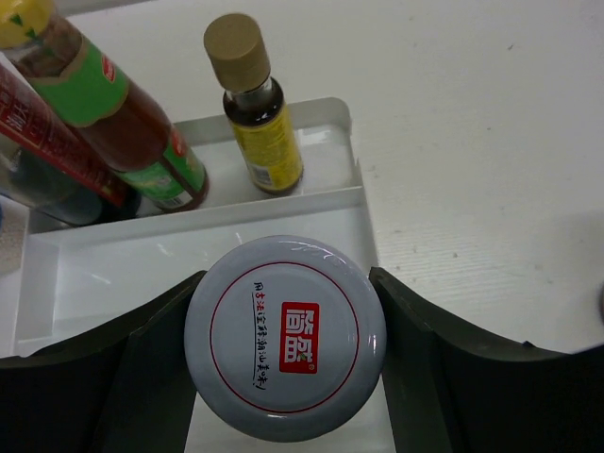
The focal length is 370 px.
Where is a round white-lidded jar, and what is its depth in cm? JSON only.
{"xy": [286, 327], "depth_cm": 10.2}
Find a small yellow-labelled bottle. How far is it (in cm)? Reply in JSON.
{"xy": [257, 112], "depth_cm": 21.3}
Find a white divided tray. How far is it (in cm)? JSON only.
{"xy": [87, 276], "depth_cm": 30.6}
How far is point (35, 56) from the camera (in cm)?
15.7
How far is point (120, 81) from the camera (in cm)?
19.5
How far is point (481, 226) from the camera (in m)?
0.291
